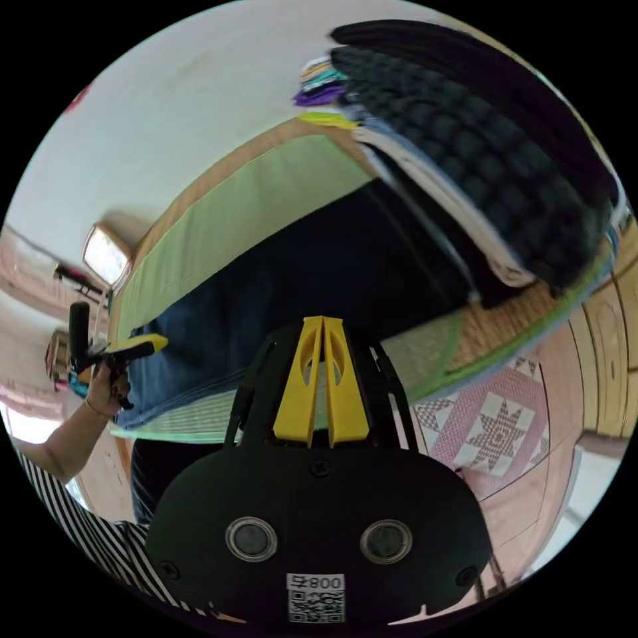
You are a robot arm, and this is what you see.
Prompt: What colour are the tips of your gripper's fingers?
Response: The tips of my gripper's fingers are yellow.

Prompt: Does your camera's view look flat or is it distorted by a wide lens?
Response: The view is strongly distorted into a circle, as with a fisheye lens.

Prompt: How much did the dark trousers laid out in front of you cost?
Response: I can't tell what the trousers cost from a photo.

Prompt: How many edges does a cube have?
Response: Twelve edges

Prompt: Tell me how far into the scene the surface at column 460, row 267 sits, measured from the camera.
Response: 21 centimeters

